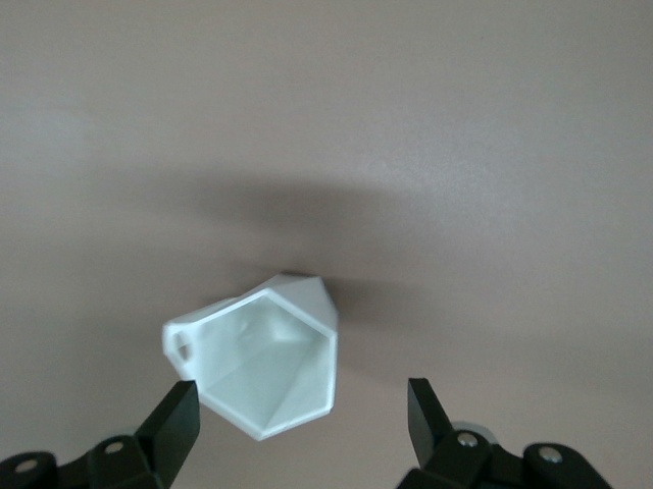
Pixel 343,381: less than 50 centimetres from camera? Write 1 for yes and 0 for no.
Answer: 1
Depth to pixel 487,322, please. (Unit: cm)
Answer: 29.6 centimetres
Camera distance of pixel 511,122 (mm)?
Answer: 276 millimetres
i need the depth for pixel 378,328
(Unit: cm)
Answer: 30.5 centimetres
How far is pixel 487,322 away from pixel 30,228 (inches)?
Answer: 14.7 inches
